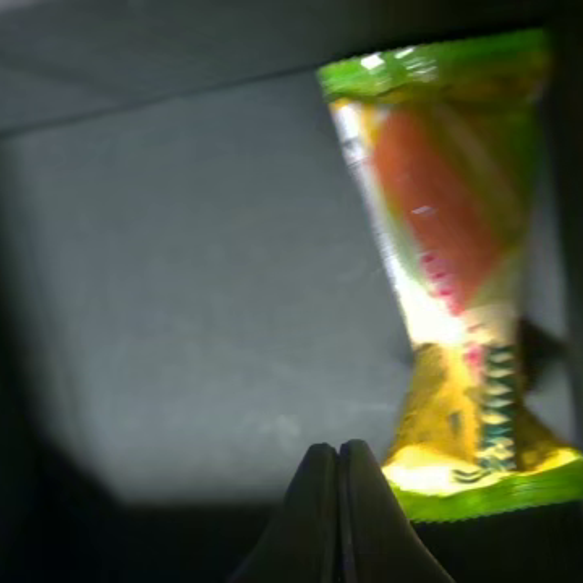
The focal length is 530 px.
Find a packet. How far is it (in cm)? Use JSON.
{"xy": [429, 102], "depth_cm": 13.0}
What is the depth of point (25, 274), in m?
0.188
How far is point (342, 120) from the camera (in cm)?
13.7
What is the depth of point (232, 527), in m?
0.195
